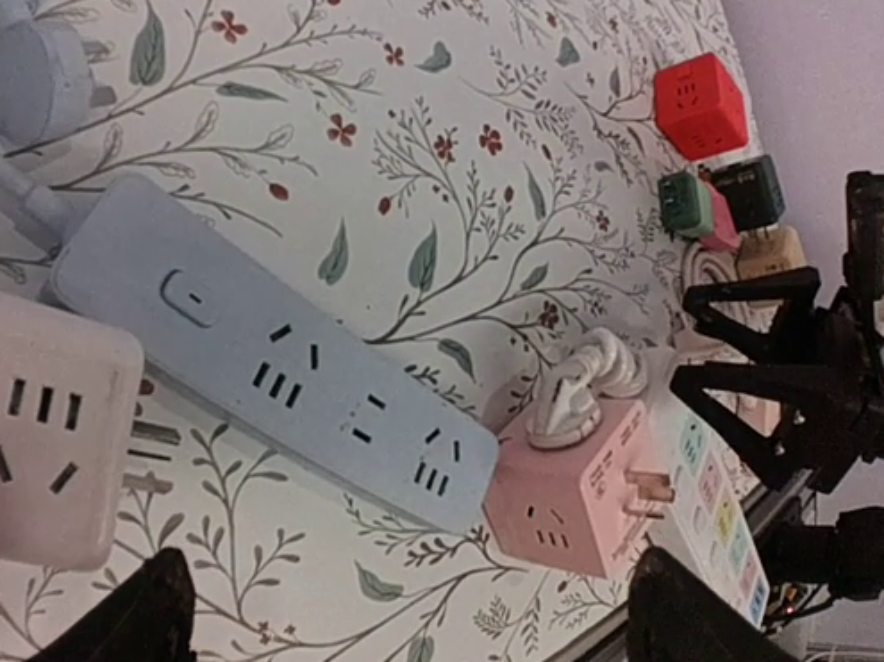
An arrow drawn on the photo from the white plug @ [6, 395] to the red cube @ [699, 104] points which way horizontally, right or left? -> right
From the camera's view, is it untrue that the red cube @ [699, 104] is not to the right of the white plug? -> yes
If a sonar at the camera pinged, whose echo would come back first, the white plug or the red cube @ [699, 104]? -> the white plug
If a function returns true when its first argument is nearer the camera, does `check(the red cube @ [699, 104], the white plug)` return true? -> no
